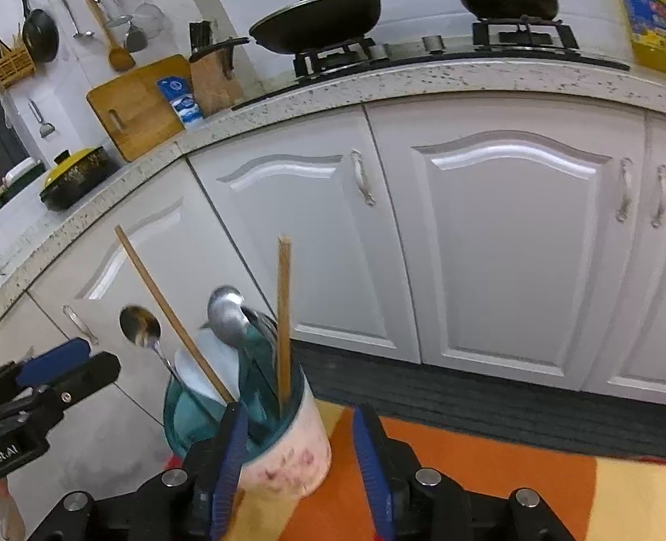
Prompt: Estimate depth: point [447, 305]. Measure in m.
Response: 0.70

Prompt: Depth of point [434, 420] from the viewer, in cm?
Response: 77

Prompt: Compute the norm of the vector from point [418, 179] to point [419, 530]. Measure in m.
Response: 0.54

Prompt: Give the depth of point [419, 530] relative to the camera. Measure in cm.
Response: 6

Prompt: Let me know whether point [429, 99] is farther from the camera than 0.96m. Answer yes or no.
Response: No

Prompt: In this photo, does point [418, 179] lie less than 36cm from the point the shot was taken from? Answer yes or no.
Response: No

